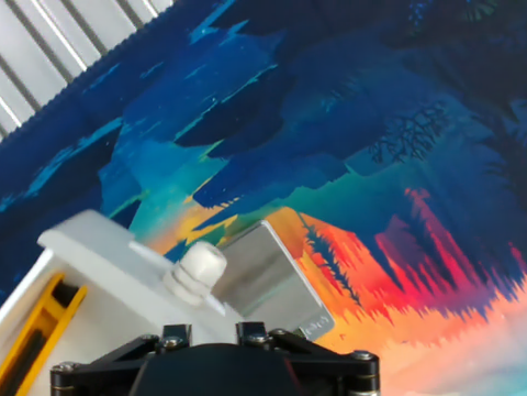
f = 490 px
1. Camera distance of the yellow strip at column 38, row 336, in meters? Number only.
0.331
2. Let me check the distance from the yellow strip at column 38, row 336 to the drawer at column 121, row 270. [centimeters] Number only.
10.7
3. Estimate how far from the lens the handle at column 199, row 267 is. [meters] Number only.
0.282
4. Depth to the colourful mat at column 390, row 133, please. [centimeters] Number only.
42.0
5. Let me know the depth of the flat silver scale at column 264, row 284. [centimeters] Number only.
43.2
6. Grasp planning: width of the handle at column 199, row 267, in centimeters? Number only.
2.3
